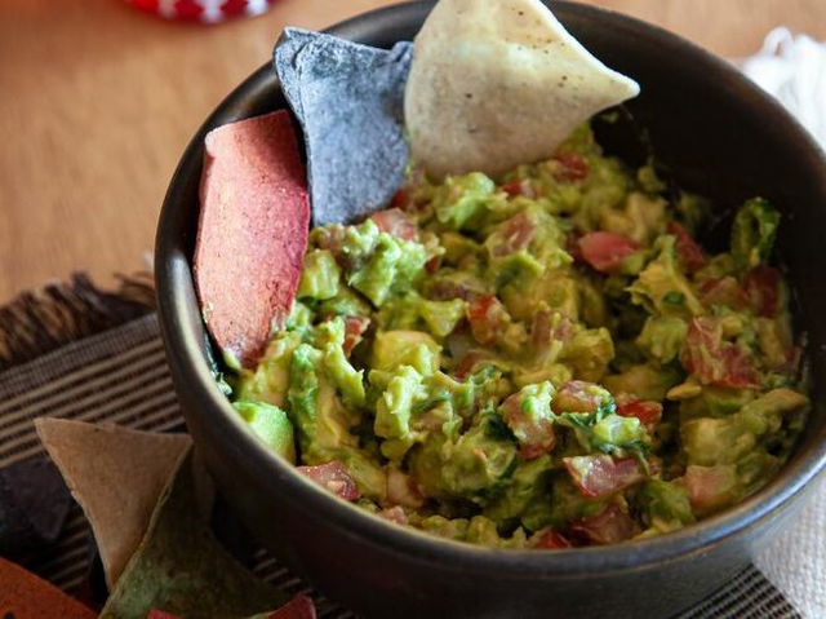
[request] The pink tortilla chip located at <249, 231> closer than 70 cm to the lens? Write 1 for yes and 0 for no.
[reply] 1
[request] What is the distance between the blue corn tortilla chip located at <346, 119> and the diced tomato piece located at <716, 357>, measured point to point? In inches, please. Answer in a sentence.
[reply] The estimated distance from the diced tomato piece located at <716, 357> to the blue corn tortilla chip located at <346, 119> is 3.6 in.
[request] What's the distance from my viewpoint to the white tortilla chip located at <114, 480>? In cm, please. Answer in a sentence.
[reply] Looking through the camera, the white tortilla chip located at <114, 480> is about 37.1 cm away.
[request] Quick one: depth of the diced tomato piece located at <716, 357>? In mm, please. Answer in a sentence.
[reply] In camera coordinates, the diced tomato piece located at <716, 357> has a depth of 361 mm.
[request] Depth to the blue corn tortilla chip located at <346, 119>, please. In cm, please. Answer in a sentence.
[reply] The depth of the blue corn tortilla chip located at <346, 119> is 38.5 cm.
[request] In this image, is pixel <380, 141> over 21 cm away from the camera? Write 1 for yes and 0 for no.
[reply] 1
